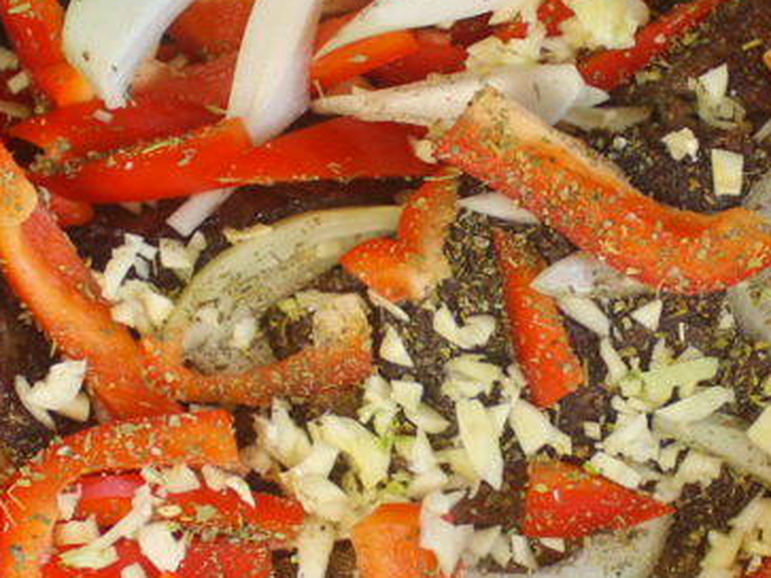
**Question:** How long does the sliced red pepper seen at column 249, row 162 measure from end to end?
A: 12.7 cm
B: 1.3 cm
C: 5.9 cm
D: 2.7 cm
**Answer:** C

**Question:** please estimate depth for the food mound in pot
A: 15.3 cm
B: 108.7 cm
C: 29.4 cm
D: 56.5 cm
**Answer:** C

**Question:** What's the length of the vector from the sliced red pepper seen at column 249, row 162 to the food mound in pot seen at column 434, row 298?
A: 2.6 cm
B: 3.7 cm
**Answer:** B

